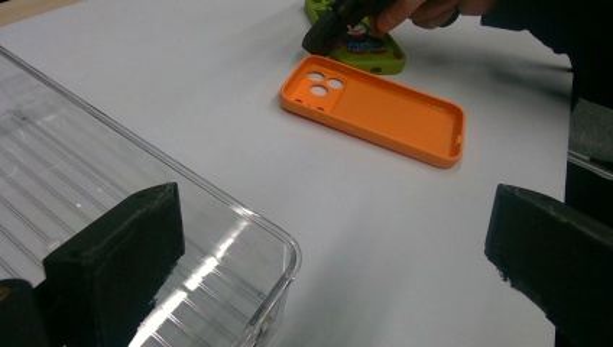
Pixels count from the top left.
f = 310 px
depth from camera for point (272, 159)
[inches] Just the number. 8.8
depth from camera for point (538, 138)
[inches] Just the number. 10.9
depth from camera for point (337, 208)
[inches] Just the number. 8.1
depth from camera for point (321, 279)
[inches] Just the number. 6.9
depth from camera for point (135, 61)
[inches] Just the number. 11.0
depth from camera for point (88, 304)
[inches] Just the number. 2.1
